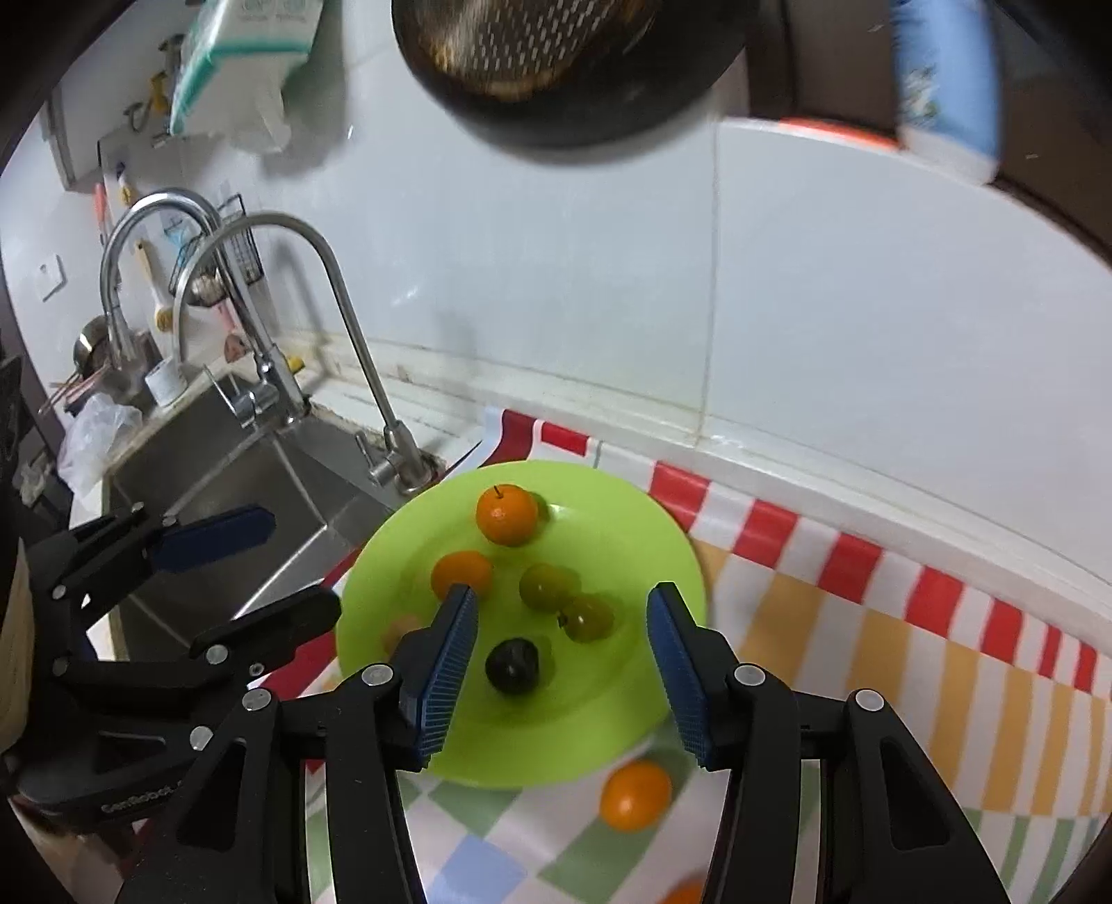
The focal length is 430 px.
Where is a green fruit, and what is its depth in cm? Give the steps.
Location: (546, 588)
Edge pixels: (543, 612), (554, 565)
Size in pixels = sqrt((554 - 543)**2 + (612 - 565)**2) = 48 px
Real size ~ 2.8 cm
Distance from the camera = focal length * real size / size in pixels = 430 * 2.8 / 48 = 25.1 cm
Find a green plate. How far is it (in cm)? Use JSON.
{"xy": [596, 701], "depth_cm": 19.4}
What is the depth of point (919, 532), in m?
0.201
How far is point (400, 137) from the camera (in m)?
0.234
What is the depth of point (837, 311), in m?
0.176
